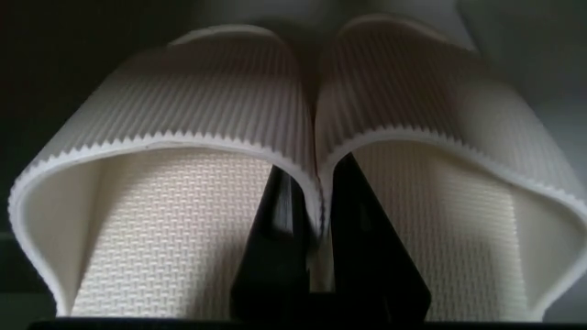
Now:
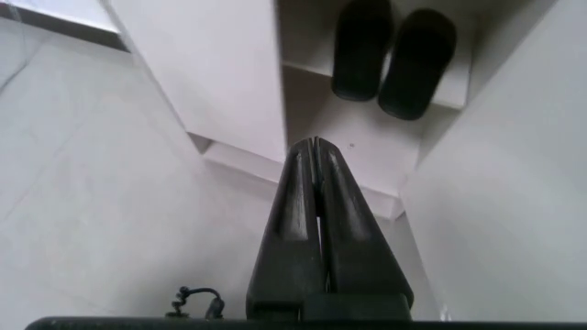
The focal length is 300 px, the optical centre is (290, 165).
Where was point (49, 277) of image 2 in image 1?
out of view
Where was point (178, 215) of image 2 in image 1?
out of view
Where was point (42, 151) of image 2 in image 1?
out of view
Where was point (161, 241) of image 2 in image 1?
out of view
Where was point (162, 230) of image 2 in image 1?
out of view
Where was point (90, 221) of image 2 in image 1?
out of view
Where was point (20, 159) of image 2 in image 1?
out of view
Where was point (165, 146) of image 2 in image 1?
out of view
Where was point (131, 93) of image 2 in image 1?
out of view
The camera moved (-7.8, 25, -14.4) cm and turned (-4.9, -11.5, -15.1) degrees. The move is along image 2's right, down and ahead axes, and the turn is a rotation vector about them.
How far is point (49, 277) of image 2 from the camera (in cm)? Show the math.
Same point in image 1: out of view, so can't triangulate
Depth ≈ 79.3 cm
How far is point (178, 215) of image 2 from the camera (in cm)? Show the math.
Same point in image 1: out of view, so can't triangulate
Depth ≈ 81.8 cm
